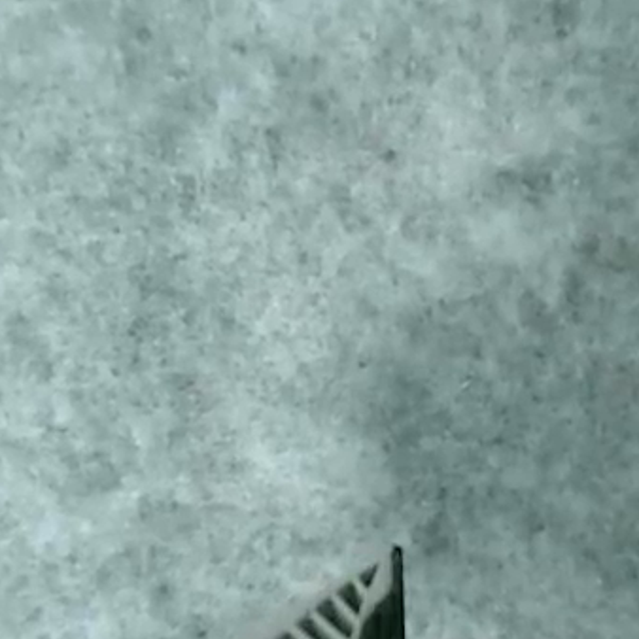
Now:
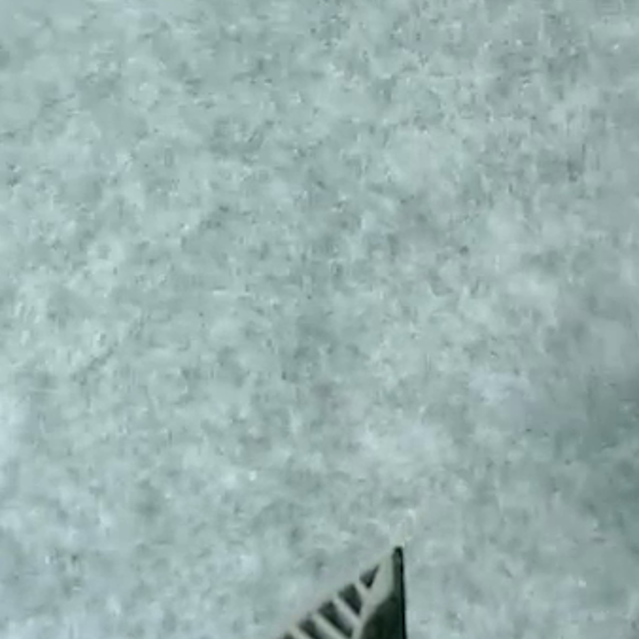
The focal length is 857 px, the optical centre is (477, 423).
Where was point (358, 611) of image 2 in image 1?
on the gripper
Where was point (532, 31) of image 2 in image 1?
out of view
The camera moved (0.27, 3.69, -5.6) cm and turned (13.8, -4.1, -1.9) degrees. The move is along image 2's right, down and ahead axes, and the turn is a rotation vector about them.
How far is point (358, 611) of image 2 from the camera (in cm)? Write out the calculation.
In image 1: it moves with the camera, so can't triangulate
Estimated depth ~ 11.0 cm
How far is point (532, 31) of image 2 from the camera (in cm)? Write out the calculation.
In image 1: out of view, so can't triangulate
Estimated depth ~ 16.2 cm
